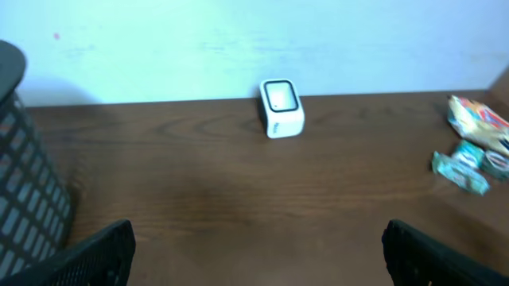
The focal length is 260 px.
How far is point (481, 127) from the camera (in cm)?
64.9
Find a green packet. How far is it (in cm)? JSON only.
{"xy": [471, 181], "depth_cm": 55.4}
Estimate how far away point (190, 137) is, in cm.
58.4
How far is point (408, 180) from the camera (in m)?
0.579
